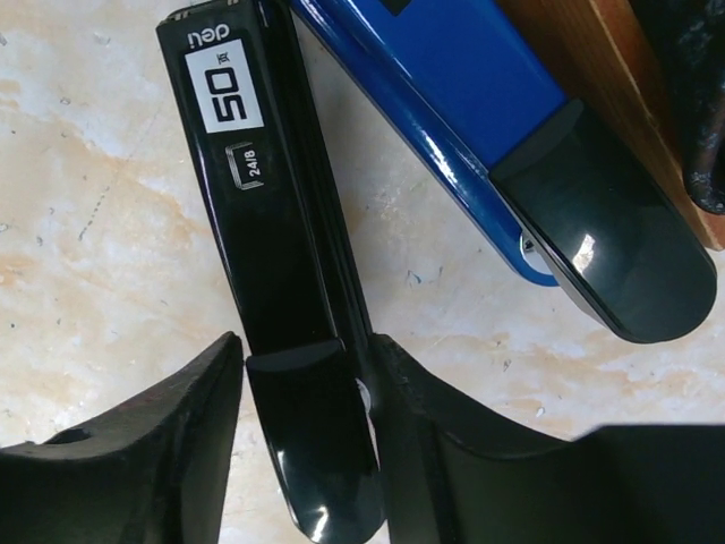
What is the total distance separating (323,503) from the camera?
127mm

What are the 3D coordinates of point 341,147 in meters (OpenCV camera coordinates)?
(-0.007, -0.039, 0.156)

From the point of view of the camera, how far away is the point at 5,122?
0.455 feet

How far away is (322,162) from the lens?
4.90 inches

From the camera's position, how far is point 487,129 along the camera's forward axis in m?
0.111

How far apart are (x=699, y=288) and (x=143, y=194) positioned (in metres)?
0.156

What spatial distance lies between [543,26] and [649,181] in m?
0.046

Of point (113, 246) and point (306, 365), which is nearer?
point (306, 365)

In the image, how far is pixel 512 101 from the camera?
0.110 meters

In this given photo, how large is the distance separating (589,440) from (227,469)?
105 mm

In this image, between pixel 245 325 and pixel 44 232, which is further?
pixel 44 232

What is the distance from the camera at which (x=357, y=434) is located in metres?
0.124

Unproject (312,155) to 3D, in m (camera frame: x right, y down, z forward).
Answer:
(-0.013, -0.028, 0.119)

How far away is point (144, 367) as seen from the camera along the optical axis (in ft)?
0.583

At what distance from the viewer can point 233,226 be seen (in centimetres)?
11.4

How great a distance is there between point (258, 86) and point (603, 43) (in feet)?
0.245

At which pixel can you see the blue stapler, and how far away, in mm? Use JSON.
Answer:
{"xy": [451, 101], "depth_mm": 109}

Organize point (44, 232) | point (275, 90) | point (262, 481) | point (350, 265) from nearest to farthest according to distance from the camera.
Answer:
point (275, 90) < point (350, 265) < point (44, 232) < point (262, 481)
